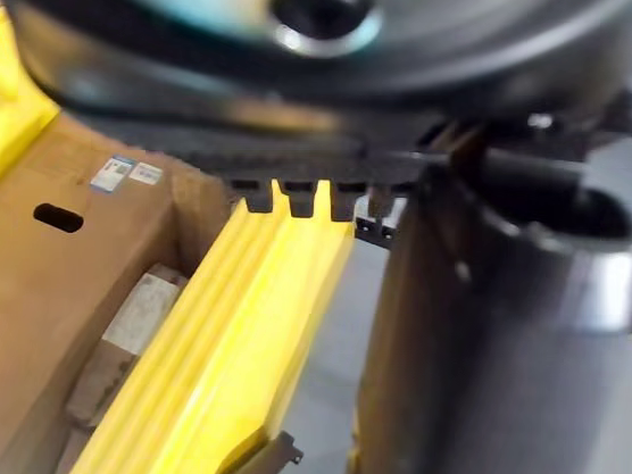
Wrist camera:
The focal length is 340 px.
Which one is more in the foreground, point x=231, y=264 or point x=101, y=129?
point x=101, y=129

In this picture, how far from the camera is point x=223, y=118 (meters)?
0.06

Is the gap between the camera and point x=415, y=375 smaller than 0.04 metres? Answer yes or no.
no

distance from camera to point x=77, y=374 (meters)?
0.41

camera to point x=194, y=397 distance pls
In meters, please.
0.22

